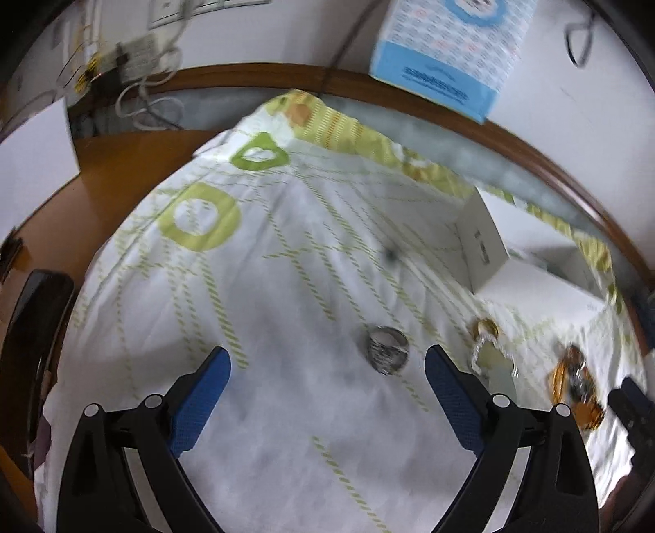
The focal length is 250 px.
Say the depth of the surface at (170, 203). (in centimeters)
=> roughly 15.0 cm
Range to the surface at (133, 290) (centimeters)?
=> roughly 11.3 cm
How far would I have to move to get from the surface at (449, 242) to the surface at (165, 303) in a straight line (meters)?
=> roughly 0.222 m
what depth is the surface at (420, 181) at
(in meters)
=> roughly 0.269 m
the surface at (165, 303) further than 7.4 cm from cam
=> yes
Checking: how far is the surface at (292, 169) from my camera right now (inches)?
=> roughly 8.9 in
